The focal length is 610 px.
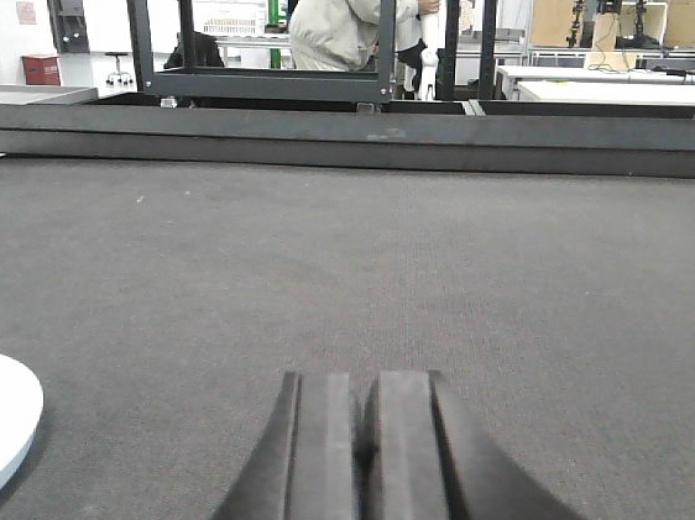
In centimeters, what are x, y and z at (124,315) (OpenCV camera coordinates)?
(-17.9, 4.5, 49.8)

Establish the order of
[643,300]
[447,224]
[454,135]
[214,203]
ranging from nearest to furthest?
[643,300], [447,224], [214,203], [454,135]

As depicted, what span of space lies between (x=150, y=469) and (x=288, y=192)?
547 millimetres

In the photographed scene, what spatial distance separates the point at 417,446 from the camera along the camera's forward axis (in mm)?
91

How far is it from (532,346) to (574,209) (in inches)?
14.56

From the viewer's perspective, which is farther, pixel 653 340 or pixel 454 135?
pixel 454 135

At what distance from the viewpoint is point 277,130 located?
0.967m

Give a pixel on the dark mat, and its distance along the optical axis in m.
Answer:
[458, 256], 0.623 m

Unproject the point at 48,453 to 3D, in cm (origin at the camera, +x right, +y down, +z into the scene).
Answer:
(-16.4, 10.7, 34.3)

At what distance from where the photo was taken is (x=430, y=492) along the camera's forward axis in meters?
0.083

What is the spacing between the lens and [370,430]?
0.313ft

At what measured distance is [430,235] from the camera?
68.1 cm

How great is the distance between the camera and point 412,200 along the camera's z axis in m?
0.807

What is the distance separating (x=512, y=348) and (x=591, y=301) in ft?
0.387

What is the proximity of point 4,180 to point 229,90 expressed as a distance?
81.5cm

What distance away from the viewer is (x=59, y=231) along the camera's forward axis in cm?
68.1

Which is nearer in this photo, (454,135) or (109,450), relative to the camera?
(109,450)

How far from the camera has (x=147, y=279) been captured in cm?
56.2
